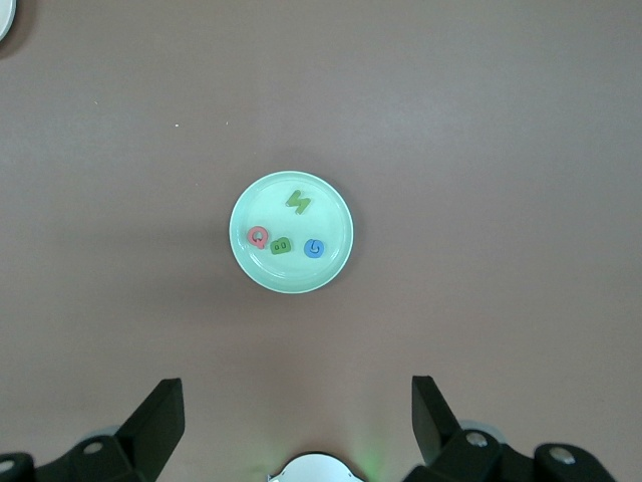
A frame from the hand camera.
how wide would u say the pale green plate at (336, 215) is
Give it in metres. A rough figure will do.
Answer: About 0.20 m.
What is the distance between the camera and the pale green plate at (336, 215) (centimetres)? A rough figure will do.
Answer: About 63 cm.
